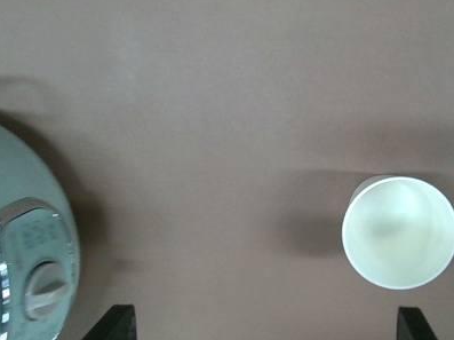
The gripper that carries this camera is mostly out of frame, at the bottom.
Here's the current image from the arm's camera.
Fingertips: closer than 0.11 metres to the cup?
no

